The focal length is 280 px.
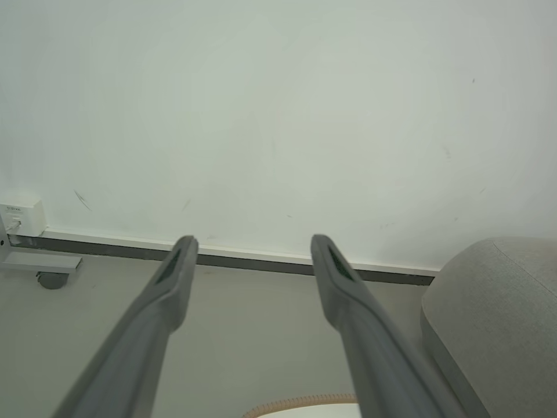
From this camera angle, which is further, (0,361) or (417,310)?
(417,310)

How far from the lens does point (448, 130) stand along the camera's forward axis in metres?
0.724

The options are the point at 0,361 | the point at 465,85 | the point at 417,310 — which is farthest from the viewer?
the point at 417,310

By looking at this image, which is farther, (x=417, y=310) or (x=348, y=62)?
(x=417, y=310)

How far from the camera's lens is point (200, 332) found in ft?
2.045

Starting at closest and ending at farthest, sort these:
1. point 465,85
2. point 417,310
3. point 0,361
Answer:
1. point 0,361
2. point 465,85
3. point 417,310

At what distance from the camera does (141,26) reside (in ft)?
1.731

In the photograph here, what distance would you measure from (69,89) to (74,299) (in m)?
0.477

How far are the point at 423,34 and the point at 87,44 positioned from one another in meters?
0.680

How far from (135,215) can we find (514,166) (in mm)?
1014

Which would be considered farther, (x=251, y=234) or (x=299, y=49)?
(x=251, y=234)

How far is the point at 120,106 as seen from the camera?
1.929 ft

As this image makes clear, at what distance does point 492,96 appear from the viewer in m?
0.696

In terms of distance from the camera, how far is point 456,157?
76.4 centimetres

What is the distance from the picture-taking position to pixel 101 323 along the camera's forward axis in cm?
57.7

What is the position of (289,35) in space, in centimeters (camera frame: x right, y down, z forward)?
(2.1, -34.6, 57.7)

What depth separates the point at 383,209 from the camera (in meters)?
0.812

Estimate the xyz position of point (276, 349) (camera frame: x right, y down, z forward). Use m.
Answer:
(-0.004, 0.322, 0.636)

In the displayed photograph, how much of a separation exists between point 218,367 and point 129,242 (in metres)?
0.414

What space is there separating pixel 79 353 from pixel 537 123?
3.860 ft

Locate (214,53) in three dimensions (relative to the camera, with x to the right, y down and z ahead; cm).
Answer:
(-12.9, -31.5, 57.1)

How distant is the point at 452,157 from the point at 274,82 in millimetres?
490

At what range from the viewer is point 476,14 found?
60.7 centimetres
